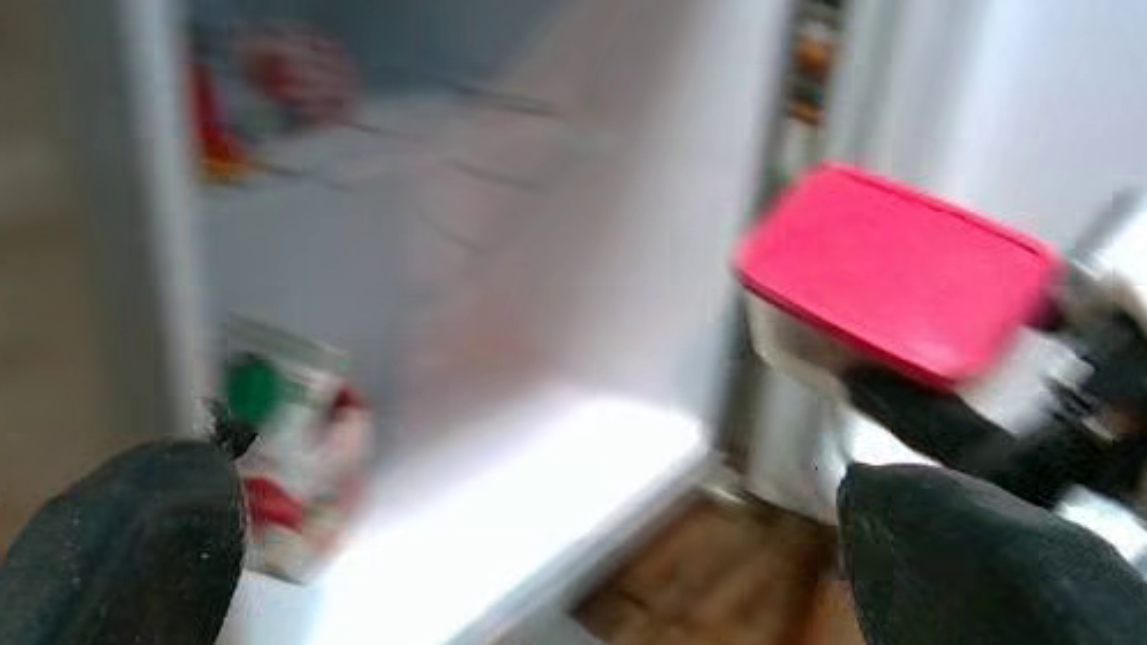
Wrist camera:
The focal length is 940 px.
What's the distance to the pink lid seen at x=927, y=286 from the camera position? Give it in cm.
27.6 cm
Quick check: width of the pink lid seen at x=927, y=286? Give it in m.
0.087 m
